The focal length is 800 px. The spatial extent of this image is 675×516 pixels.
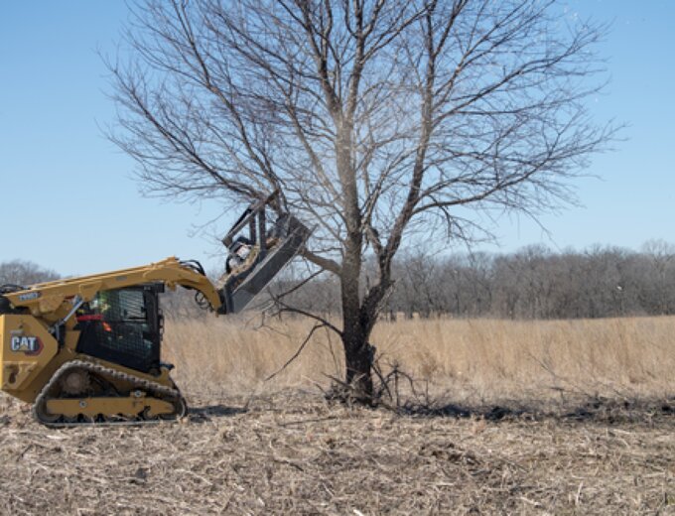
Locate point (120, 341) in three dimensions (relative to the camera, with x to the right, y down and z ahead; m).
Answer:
(-2.55, 0.99, 9.45)

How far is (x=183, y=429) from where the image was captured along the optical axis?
805cm

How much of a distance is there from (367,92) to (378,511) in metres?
4.71

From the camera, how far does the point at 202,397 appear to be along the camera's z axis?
35.4 feet

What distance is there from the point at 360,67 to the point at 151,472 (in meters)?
4.89

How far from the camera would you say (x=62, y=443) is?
24.4ft

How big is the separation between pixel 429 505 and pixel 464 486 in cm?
43

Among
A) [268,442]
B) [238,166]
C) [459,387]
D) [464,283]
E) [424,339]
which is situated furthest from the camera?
[464,283]

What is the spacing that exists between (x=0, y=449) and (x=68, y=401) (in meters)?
1.48

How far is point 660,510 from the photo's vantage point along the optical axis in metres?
5.82

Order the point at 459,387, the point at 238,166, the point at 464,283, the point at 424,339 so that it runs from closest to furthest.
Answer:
1. the point at 238,166
2. the point at 459,387
3. the point at 424,339
4. the point at 464,283

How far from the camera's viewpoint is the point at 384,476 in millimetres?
6230

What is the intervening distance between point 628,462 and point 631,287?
26917mm

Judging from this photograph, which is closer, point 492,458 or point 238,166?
point 492,458

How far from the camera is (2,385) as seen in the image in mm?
8680

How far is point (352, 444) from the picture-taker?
22.9 ft

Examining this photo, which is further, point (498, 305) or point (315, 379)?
point (498, 305)

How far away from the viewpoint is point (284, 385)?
11680mm

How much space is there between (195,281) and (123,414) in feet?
5.52

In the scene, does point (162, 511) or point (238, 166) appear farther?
point (238, 166)

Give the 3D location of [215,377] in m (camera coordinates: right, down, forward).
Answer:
(-1.98, 1.95, 13.05)

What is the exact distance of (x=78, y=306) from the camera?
900 cm

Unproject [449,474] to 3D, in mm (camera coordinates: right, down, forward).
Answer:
(874, 1698, 6281)
